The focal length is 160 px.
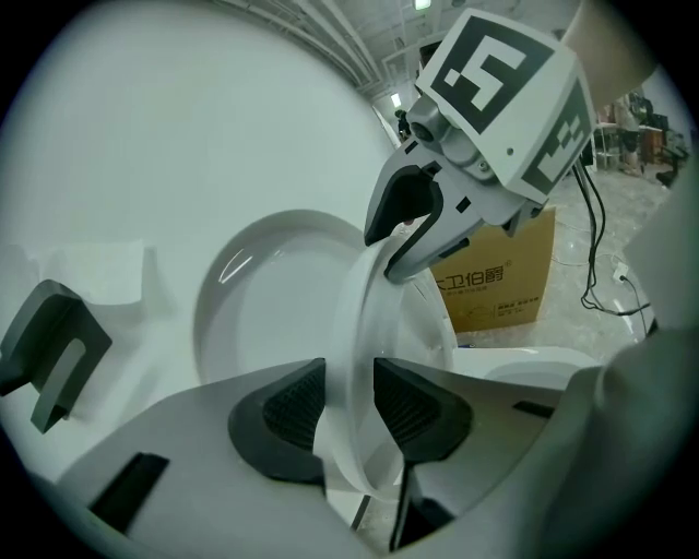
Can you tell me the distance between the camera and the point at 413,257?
0.122 m

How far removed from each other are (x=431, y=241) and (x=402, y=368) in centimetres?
8.5

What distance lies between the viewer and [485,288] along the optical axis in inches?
24.74

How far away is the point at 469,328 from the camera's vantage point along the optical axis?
0.809 meters

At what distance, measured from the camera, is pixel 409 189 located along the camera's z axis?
14.1cm

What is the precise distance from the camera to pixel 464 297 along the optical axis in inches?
27.50

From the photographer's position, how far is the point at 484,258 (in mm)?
554

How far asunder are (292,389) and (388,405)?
55 millimetres

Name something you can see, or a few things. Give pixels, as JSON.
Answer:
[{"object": "seat ring", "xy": [363, 321]}]

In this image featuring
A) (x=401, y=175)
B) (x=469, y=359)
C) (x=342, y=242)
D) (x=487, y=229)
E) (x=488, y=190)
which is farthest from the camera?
(x=487, y=229)

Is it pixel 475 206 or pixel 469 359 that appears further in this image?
pixel 469 359

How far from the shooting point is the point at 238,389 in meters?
0.048

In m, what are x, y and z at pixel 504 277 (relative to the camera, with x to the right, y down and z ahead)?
(0.663, 0.001, 0.565)

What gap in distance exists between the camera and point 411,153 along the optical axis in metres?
0.113

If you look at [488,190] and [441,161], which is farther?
[441,161]

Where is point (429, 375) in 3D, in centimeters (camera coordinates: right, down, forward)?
(3.6, 4.4, 6.5)

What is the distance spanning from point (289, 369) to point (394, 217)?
162mm

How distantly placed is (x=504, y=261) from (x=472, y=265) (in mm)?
136
